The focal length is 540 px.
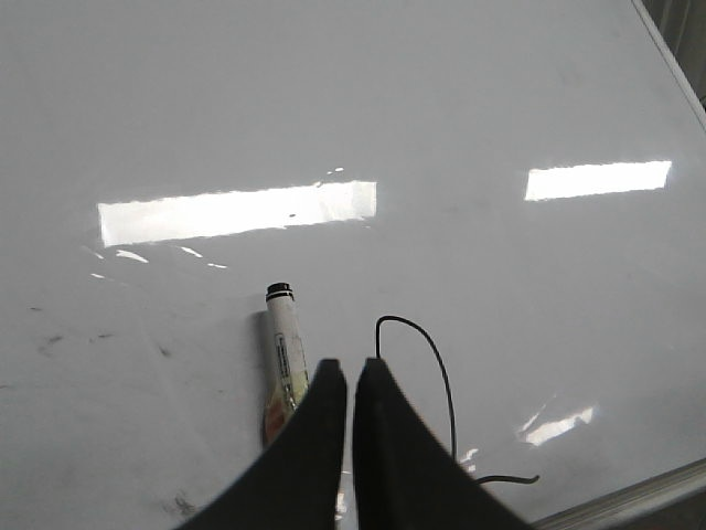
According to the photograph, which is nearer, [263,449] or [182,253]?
[263,449]

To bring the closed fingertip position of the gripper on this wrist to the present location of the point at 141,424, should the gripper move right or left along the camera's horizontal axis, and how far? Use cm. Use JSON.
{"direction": "left", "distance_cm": 10.4}

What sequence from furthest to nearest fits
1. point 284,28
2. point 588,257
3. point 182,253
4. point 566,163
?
1. point 566,163
2. point 588,257
3. point 284,28
4. point 182,253

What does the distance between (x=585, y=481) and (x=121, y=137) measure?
0.363 meters

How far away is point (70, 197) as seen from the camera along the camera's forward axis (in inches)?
11.87

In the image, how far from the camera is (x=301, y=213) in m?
0.356

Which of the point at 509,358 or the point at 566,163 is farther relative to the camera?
the point at 566,163

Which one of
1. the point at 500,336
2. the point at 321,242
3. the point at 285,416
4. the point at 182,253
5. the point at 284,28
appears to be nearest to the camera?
the point at 285,416

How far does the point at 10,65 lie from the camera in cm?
31.9

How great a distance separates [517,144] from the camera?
1.545 feet

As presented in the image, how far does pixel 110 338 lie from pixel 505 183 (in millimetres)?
313

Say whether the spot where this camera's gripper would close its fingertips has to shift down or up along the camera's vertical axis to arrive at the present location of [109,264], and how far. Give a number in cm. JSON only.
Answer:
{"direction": "up", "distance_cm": 2.1}

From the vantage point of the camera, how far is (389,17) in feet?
1.548

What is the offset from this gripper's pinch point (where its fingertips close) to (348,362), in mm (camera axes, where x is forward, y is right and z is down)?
(210, -3, 39)

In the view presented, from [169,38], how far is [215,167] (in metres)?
0.101

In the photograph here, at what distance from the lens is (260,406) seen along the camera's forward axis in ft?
0.969

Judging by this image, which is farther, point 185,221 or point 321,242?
point 321,242

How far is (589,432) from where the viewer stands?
14.74 inches

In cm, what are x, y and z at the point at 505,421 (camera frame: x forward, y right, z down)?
(35.3, 9.8, 11.5)

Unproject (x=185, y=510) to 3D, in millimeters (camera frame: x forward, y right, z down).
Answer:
(263, -80, 128)

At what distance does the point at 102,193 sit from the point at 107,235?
26mm

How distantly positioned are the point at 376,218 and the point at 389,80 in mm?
131

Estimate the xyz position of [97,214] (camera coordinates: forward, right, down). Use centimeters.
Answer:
(30.4, -14.2, -1.6)

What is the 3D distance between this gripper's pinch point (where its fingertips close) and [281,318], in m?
0.186

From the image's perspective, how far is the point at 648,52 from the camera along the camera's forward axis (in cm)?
62.6

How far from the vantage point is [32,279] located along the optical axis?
0.277 m

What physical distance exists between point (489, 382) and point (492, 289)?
0.068 m
